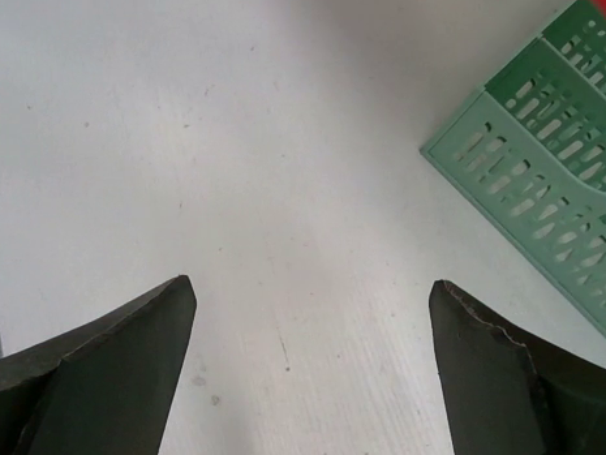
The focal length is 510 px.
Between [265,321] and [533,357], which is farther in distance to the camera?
[265,321]

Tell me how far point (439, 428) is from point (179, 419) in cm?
16.7

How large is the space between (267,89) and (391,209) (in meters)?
0.133

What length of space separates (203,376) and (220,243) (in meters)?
0.086

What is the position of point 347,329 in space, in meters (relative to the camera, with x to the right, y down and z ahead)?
(0.030, 0.068, 0.342)

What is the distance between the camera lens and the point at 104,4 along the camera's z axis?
394 millimetres

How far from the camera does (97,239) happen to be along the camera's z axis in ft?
1.076

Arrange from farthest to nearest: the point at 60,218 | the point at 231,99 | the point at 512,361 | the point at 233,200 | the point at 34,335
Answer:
1. the point at 231,99
2. the point at 233,200
3. the point at 60,218
4. the point at 34,335
5. the point at 512,361

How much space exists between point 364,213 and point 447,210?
0.229ft

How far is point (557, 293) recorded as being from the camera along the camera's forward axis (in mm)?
389

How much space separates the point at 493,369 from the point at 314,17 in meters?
0.399

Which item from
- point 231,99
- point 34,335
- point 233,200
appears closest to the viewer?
point 34,335

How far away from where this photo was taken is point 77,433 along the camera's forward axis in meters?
0.085

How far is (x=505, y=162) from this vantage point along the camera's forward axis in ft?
1.095

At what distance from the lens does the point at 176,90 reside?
0.380 metres

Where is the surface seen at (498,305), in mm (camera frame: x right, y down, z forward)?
(147, 59, 374)

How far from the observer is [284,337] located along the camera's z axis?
0.331 m

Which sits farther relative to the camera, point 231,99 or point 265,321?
point 231,99

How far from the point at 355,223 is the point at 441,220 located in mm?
71

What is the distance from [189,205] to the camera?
1.147 feet

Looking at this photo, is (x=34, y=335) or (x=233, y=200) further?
(x=233, y=200)

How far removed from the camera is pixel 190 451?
29.5cm

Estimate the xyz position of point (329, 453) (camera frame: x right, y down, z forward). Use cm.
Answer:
(1.6, 13.9, 31.1)
